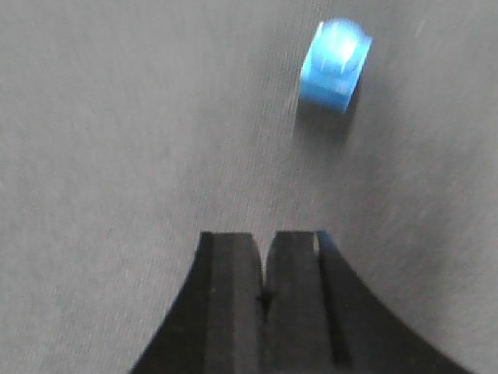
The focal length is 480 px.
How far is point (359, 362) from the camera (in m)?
0.07
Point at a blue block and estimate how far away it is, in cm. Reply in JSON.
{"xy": [336, 55], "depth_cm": 25.1}
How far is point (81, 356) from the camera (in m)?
0.28
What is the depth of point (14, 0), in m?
0.34
